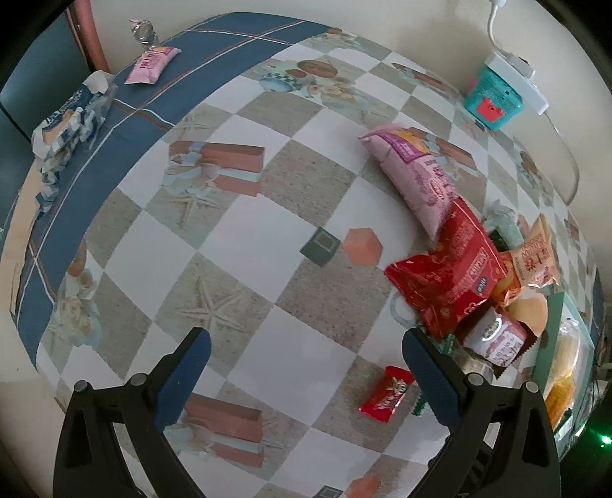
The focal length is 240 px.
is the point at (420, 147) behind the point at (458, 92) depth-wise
nope
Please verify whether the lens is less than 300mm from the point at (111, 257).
yep
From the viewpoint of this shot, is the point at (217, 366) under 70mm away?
nope
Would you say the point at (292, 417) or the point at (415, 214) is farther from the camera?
The point at (415, 214), I'd say.
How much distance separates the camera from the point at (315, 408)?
I'd estimate 138mm.
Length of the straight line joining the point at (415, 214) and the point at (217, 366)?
About 184mm, straight-line.
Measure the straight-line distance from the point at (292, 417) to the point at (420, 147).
I'd say 224mm.
